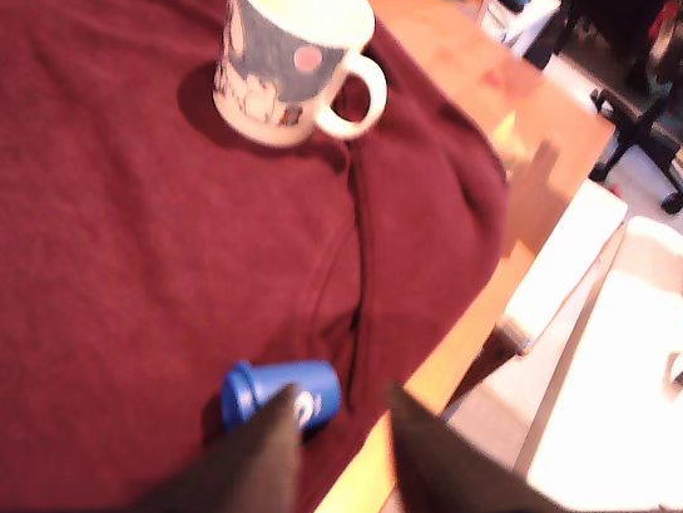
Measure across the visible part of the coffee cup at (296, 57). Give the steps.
Real span ≈ 8.3 cm
Endpoints: (219, 57), (362, 57)
Span in the image = 362 - 219 = 143 px
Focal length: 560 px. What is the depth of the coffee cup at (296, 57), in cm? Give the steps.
Distance = focal length · real span / span in the image = 560 · 8.3 / 143 = 32.5 cm
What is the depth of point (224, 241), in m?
0.292
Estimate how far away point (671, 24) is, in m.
0.327
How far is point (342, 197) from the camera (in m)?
0.342
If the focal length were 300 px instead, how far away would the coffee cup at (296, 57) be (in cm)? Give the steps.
Distance = focal length · real span / span in the image = 300 · 8.3 / 143 = 17.4 cm
